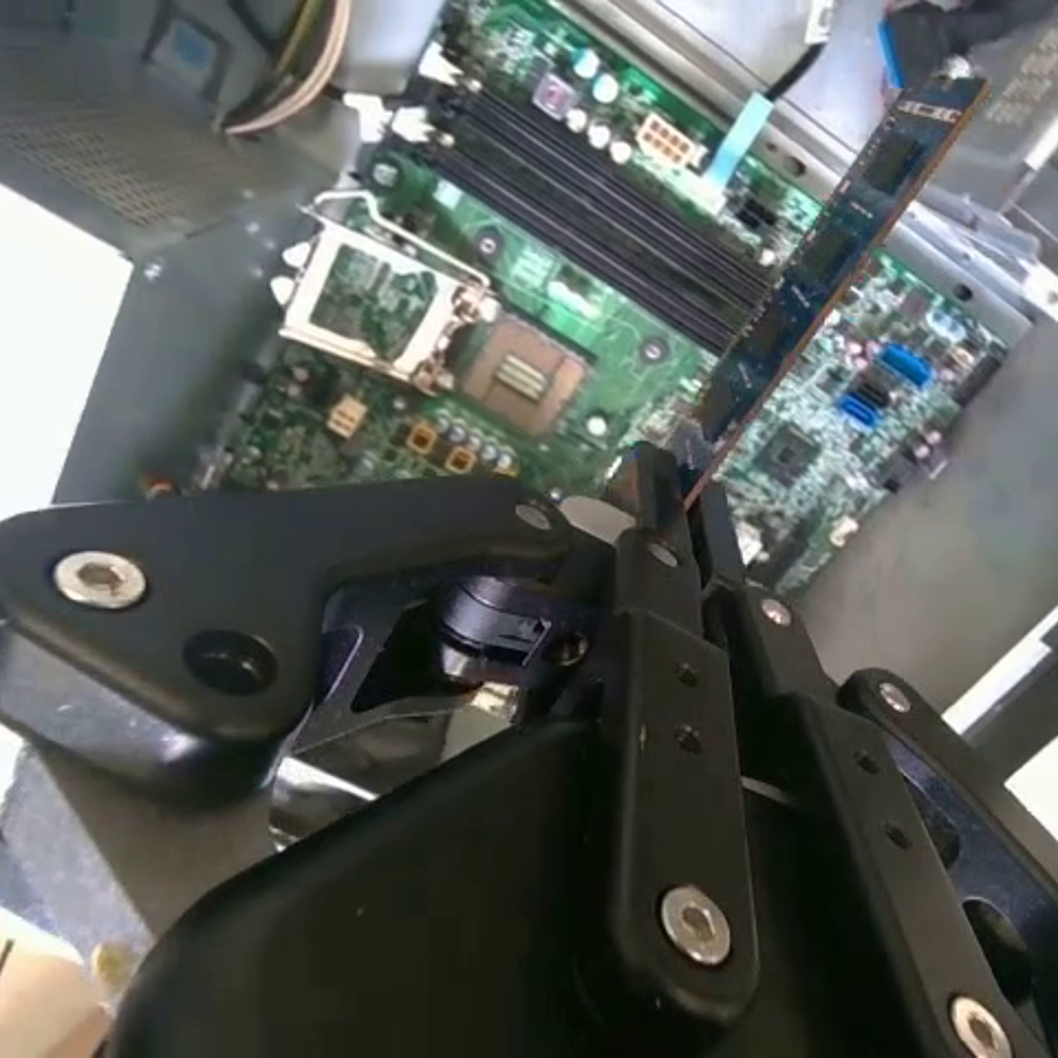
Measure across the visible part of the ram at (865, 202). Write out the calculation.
Physical size ≈ 6.6 cm
Edges: (706, 424), (954, 79)
Size in the image = sqrt((954 - 706)^2 + (424 - 79)^2) = 425 px
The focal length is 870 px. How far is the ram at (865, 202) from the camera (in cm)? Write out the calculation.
Distance from the camera = focal length * physical size / size in the image = 870 * 6.6 / 425 = 13.5 cm
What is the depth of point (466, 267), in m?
0.33
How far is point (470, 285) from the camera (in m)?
0.33
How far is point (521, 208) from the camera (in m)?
0.32
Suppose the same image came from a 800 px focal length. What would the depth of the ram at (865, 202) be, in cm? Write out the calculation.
Distance from the camera = focal length * physical size / size in the image = 800 * 6.6 / 425 = 12.4 cm
